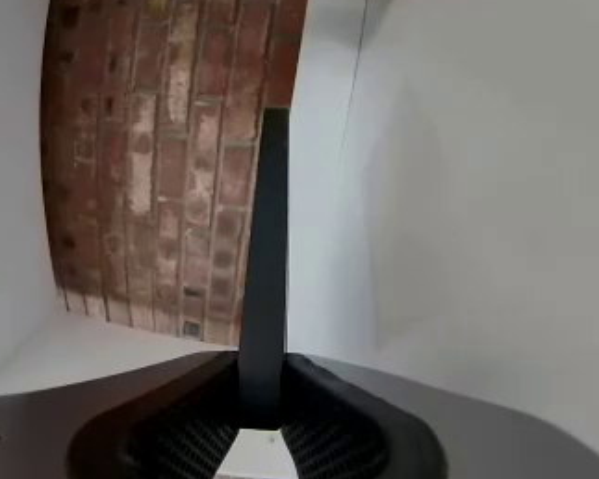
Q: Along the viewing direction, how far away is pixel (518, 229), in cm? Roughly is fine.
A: 11 cm
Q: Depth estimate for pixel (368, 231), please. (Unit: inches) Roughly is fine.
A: 11 in
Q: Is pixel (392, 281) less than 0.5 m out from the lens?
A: yes
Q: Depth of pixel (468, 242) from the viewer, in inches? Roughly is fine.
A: 5 in
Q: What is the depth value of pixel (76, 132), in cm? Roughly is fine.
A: 41 cm
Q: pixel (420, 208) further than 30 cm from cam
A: no
